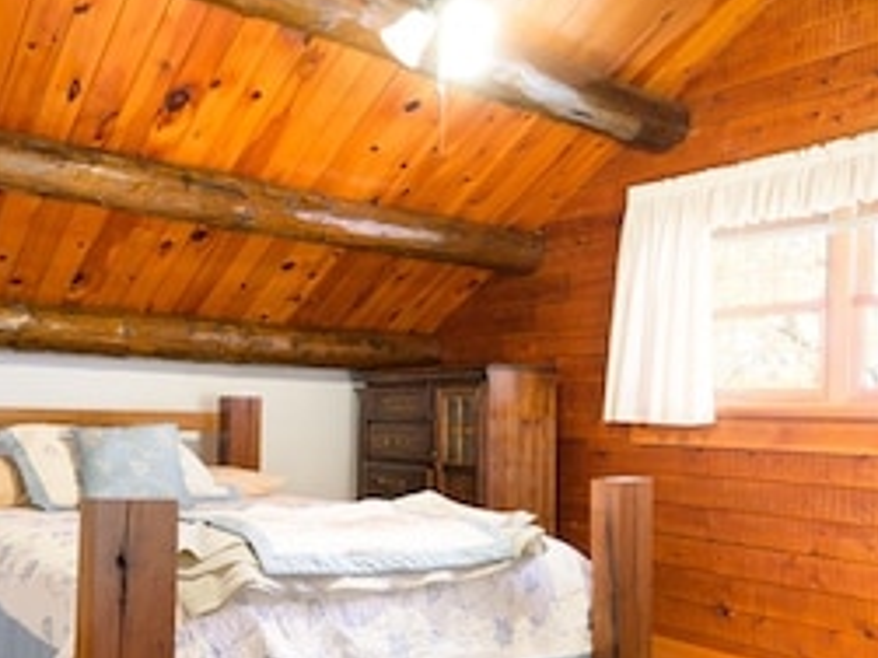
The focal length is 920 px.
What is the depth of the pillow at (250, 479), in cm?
388.5
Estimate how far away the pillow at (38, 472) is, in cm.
336.7
